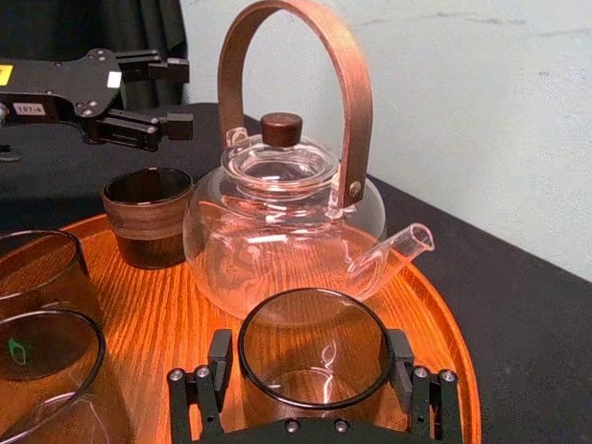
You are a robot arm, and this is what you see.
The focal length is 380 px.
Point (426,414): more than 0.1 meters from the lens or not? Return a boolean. True
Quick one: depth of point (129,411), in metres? Approx. 0.197 meters.
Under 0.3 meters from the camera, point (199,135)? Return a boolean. False
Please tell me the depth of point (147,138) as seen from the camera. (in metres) Approx. 0.273 meters.
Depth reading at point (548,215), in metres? Approx. 0.325 meters.
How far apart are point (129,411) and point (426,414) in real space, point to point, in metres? Approx. 0.152 meters.
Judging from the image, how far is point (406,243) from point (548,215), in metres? Approx. 0.207 meters.
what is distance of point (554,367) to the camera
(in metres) Approx. 0.232 meters.
